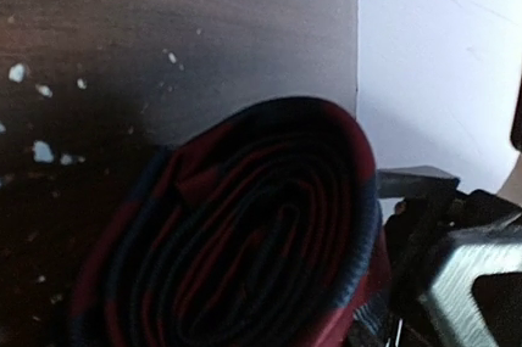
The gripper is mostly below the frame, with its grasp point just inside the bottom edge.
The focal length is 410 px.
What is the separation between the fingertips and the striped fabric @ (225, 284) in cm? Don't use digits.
Three centimetres
